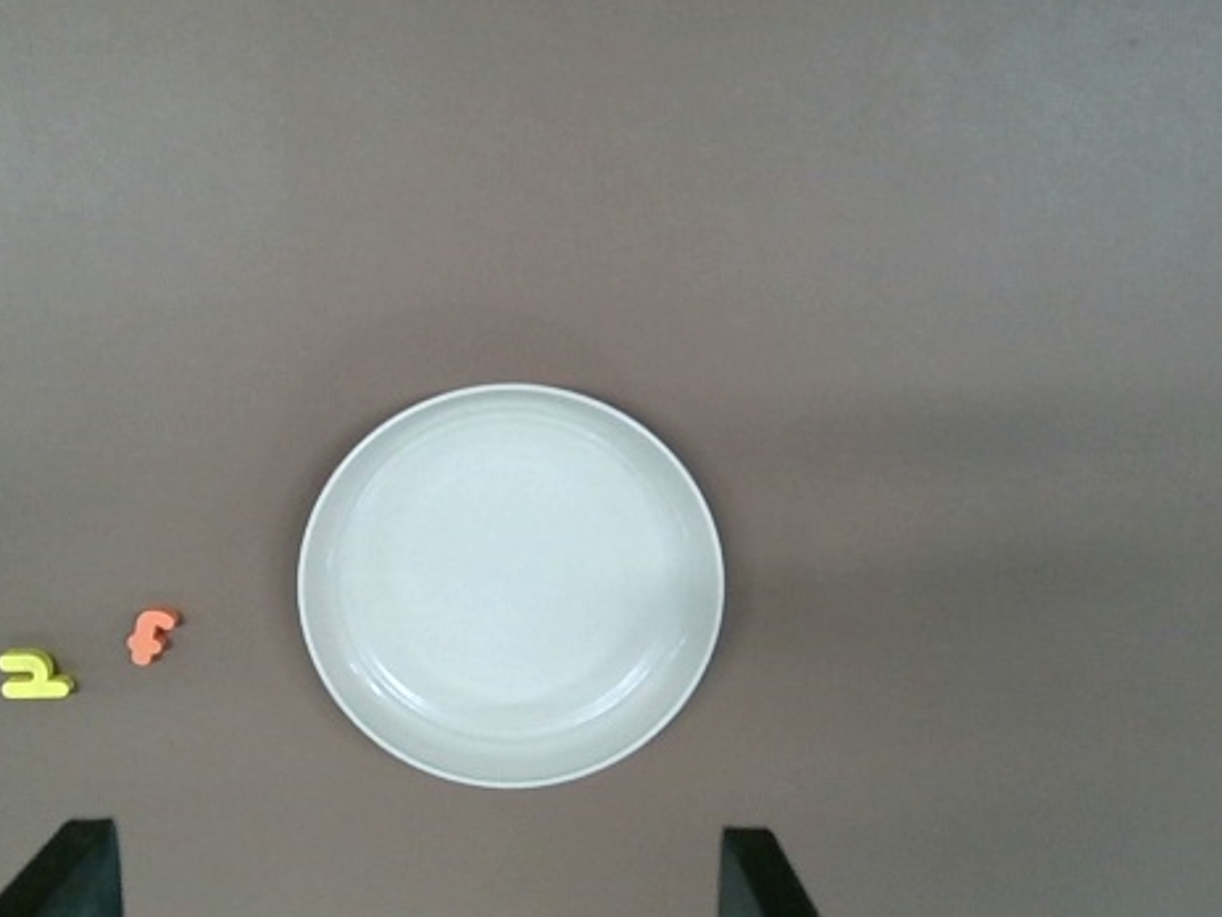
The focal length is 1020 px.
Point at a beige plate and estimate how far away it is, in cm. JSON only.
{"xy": [512, 586], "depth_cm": 49.6}
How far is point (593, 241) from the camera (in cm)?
46.1
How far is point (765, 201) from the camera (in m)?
0.457
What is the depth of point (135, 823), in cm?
53.0
